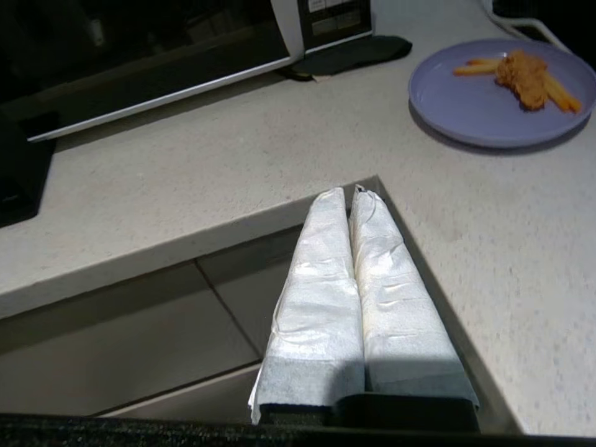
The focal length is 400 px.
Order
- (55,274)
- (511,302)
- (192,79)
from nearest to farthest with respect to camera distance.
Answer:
(511,302) → (55,274) → (192,79)

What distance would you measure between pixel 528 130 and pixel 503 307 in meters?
0.22

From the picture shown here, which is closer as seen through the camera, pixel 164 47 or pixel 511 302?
pixel 511 302

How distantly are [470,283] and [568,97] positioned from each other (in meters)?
0.27

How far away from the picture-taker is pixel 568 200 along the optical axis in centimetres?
36.4

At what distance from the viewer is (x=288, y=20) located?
1.614 ft

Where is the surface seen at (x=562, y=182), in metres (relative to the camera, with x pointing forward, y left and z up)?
(0.379, -0.257, 0.040)

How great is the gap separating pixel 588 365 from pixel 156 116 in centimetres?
56.9

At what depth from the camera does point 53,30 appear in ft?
1.48

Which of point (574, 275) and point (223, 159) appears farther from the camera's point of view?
point (223, 159)

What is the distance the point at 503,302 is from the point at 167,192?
366 mm

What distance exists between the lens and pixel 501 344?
0.965 ft

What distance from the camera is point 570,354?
28.0 centimetres

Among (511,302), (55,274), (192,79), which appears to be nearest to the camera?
(511,302)

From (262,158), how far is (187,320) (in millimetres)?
259

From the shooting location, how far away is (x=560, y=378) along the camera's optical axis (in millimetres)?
272

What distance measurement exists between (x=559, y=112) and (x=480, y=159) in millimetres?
114

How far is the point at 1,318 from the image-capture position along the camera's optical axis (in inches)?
17.18

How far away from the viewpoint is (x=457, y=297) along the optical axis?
32.5 centimetres

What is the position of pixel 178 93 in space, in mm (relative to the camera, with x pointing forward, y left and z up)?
(540, 161, 175)

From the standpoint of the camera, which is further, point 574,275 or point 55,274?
point 55,274

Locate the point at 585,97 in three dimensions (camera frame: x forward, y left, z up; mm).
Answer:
(425, -315, 138)

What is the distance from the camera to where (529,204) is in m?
0.37
